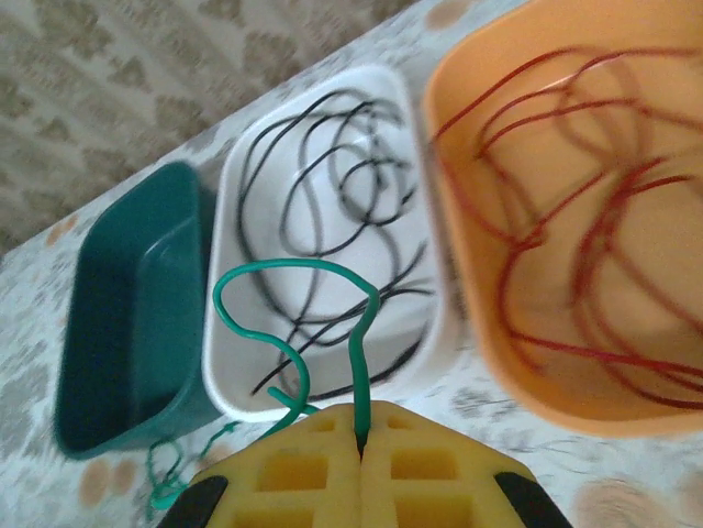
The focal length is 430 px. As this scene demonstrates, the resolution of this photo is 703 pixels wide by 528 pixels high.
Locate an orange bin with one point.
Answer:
(538, 387)

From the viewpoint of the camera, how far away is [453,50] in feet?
0.886

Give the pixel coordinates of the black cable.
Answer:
[344, 189]

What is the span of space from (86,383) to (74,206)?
0.392 meters

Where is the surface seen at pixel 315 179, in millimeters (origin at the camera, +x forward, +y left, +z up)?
(383, 35, 75)

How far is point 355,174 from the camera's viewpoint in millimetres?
360

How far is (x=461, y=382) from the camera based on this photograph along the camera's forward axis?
9.95 inches

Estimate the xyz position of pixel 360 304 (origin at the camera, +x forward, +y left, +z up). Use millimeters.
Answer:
(306, -4, -29)

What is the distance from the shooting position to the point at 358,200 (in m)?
0.346

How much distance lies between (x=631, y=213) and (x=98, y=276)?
1.472 ft

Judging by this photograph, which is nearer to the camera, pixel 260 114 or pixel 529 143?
pixel 529 143

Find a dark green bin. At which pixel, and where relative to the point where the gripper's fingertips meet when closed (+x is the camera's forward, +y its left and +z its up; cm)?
(122,330), offset (31.9, 22.6, -2.9)

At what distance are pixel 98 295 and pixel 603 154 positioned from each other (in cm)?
43.8

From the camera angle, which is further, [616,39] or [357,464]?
[616,39]

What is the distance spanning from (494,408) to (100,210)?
0.573 meters

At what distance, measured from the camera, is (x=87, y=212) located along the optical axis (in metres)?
0.603

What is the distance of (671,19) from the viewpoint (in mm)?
248

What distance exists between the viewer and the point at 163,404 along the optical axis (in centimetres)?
36.8

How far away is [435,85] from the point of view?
269 mm

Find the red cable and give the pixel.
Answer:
(561, 206)

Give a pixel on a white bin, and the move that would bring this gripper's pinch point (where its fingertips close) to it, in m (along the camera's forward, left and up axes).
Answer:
[437,318], offset (0.112, -0.038, 0.009)

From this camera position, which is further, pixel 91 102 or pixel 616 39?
pixel 91 102

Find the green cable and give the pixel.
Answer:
(291, 263)
